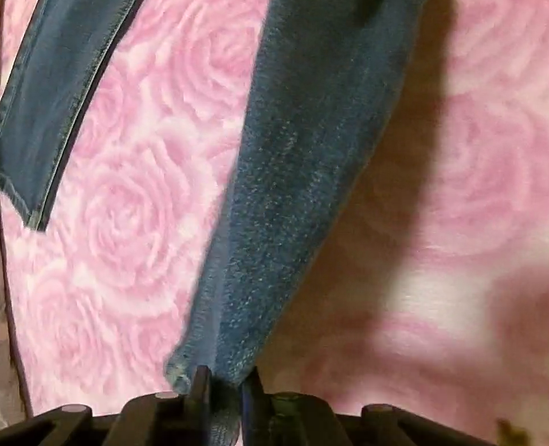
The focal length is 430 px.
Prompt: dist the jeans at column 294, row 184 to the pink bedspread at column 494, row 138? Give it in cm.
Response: 8.6 centimetres

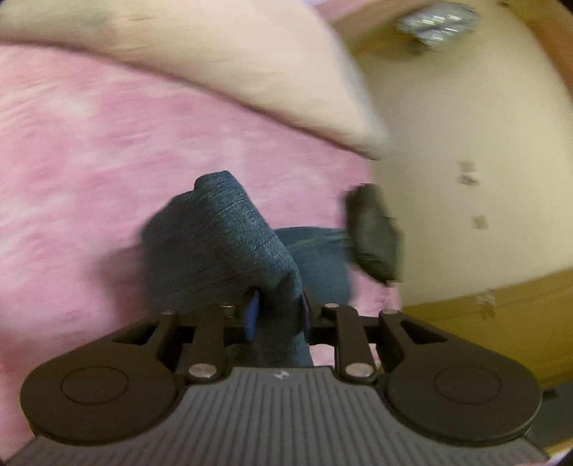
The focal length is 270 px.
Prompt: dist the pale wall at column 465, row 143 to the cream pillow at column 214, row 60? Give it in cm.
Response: 163.1 centimetres

